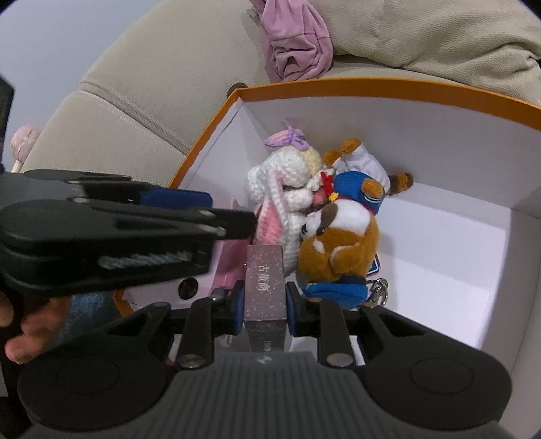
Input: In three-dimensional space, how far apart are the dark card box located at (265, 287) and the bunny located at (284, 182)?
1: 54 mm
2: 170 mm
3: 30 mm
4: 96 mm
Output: 4
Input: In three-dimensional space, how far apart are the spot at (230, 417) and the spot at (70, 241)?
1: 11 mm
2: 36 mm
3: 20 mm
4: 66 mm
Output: 4
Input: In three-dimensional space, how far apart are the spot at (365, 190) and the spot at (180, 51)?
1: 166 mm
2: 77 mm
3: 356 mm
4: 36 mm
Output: 3
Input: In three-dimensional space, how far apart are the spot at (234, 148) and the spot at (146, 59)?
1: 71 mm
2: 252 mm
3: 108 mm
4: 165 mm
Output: 2
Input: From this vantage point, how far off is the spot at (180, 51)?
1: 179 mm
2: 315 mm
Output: 2
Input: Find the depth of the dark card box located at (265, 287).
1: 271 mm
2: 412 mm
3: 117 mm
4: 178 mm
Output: 3
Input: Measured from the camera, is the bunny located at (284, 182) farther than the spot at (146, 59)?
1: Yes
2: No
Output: 2
